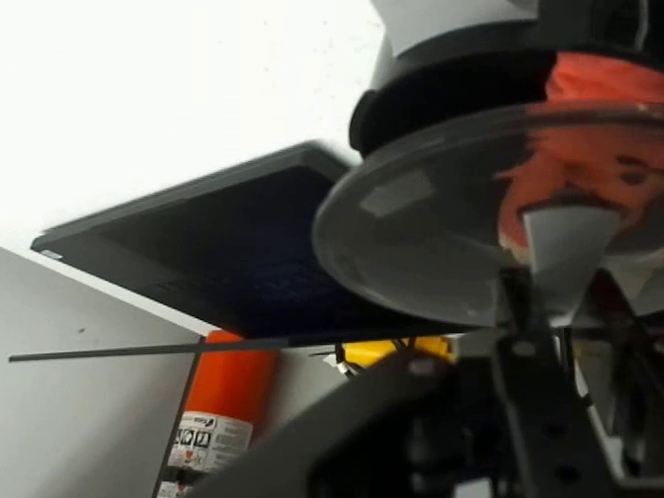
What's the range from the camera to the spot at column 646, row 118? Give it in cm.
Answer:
That's 11.6 cm.
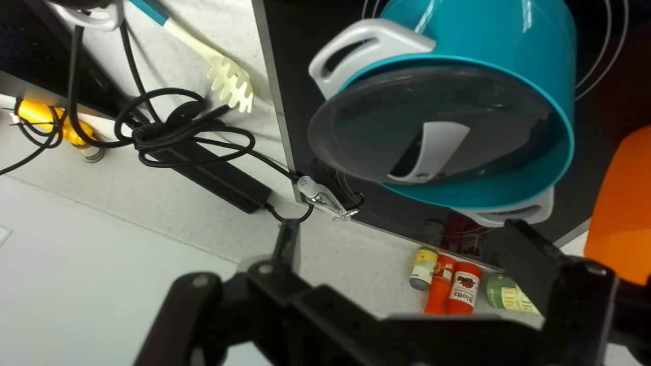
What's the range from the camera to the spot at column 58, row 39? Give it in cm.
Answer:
That's 37.3 cm.
